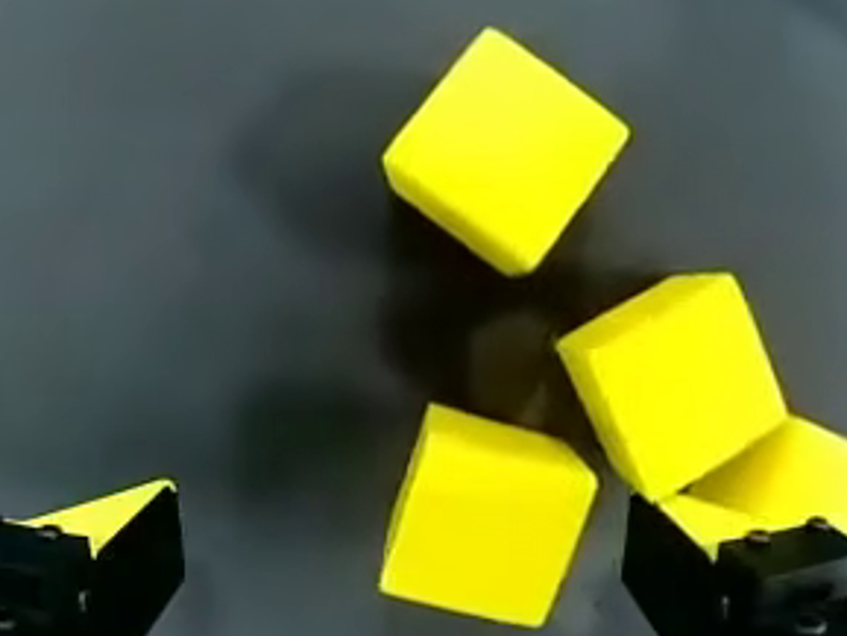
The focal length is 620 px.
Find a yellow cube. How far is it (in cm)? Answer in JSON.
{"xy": [505, 150], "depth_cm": 9.8}
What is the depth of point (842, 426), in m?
0.119
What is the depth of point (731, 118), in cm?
12.5
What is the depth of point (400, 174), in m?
0.100
